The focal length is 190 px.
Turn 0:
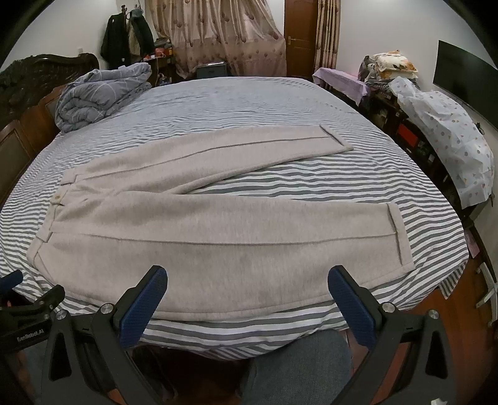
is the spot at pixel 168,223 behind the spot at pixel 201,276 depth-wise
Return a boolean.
true

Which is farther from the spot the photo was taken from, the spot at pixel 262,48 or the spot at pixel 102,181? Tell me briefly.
The spot at pixel 262,48 is further away.

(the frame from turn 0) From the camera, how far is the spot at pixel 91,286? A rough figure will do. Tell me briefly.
Somewhere near 22 centimetres.

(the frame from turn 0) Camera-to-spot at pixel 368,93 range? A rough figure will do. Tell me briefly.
Estimated at 145 centimetres.

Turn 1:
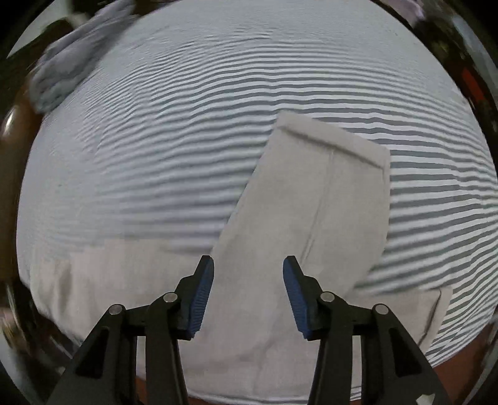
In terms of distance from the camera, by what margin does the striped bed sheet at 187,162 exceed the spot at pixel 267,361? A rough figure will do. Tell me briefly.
Close to 6 centimetres.

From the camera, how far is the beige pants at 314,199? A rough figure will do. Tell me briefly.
Maybe 21 centimetres.

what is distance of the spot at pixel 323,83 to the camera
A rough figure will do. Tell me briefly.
About 24 centimetres.

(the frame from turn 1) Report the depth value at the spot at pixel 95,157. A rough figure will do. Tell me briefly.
Depth: 31 centimetres.

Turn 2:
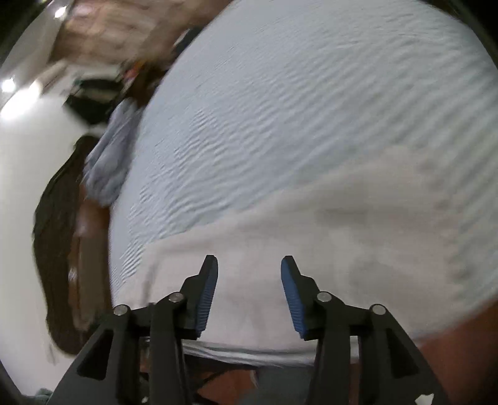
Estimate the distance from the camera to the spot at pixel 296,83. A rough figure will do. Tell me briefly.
About 23 centimetres from the camera.

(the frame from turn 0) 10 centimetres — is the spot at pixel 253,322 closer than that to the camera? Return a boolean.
false

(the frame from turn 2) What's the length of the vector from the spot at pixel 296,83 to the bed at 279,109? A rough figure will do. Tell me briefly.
About 5 centimetres, straight-line.

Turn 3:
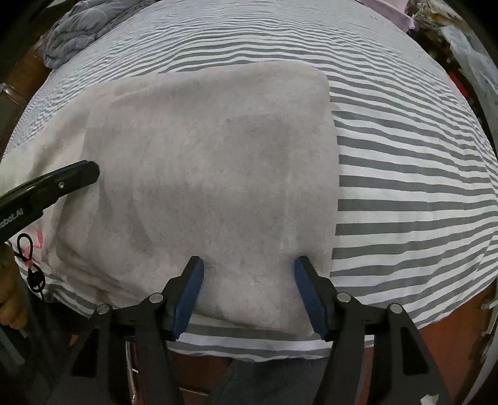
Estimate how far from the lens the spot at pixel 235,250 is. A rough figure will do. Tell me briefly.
11 centimetres.

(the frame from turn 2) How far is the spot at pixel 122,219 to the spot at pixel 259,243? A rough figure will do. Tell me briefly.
94 centimetres or so.

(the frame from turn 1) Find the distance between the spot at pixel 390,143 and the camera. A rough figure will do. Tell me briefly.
Estimated at 21 centimetres.

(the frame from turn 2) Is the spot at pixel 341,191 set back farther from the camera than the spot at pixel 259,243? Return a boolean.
false

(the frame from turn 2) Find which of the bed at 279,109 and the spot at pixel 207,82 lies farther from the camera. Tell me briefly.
The spot at pixel 207,82 is deeper.

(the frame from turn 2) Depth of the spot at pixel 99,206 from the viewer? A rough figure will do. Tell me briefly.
128 centimetres from the camera.

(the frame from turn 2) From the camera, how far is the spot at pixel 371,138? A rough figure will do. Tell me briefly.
Approximately 15 centimetres.

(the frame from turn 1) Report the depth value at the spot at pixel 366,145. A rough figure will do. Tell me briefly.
21 centimetres from the camera.

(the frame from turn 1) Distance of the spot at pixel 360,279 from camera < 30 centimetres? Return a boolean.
true

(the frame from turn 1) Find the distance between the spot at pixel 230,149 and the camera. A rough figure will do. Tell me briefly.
24 centimetres from the camera.

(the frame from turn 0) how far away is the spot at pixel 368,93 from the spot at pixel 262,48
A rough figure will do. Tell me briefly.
204 centimetres

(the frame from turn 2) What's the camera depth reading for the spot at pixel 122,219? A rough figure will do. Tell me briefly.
Around 88 centimetres.

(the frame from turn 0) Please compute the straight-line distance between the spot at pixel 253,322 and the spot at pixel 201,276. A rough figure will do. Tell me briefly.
The distance is about 9 centimetres.

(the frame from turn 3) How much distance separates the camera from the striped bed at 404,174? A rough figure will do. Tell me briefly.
Depth: 12 centimetres.

